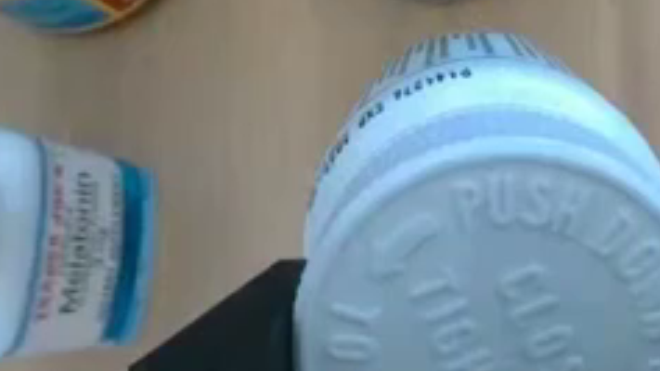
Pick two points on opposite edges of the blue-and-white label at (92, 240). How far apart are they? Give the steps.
True size ≈ 4.5 cm
Edge pixels: (78, 347), (104, 156)
Size in pixels = √((104 − 78)² + (347 − 156)²) = 193 px
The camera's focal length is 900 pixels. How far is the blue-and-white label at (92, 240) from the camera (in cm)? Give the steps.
Distance from the camera = focal length × true size / size in pixels = 900 × 4.5 / 193 = 21.0 cm
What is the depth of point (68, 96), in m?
0.252
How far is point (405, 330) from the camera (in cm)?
8.4
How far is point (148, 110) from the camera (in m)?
0.247
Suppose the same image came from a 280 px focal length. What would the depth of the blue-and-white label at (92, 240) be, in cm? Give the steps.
Distance from the camera = focal length × true size / size in pixels = 280 × 4.5 / 193 = 6.5 cm
